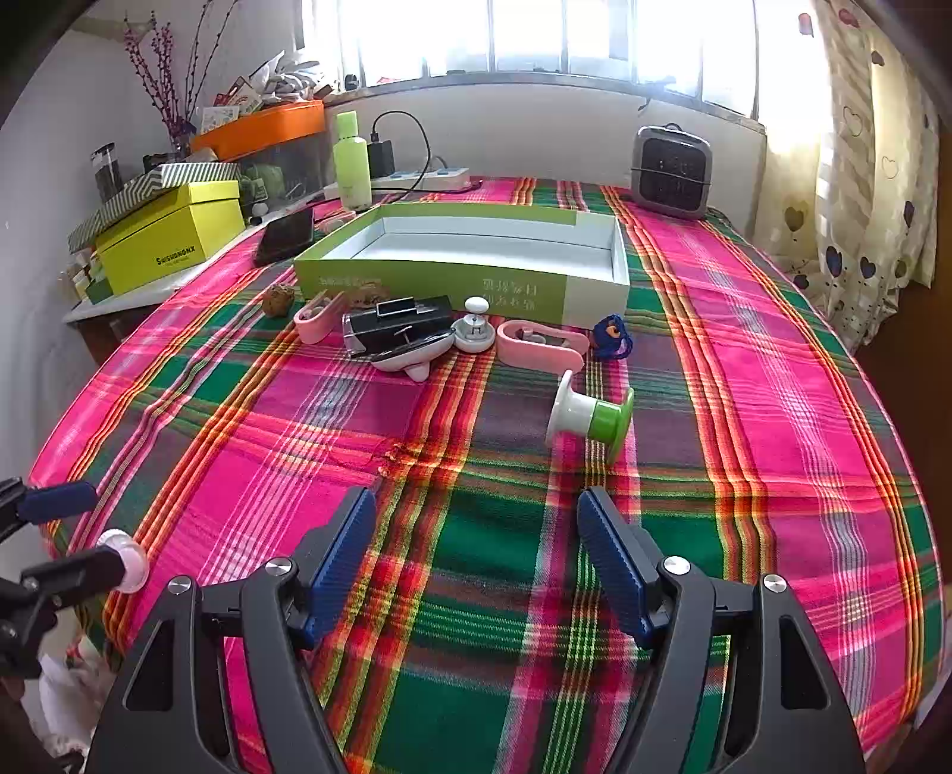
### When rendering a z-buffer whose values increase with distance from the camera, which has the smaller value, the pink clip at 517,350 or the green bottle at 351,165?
the pink clip

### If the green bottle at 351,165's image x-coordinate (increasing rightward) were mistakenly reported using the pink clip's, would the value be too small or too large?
too large

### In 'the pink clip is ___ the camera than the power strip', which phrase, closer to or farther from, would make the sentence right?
closer to

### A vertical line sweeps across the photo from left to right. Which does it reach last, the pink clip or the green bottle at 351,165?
the pink clip

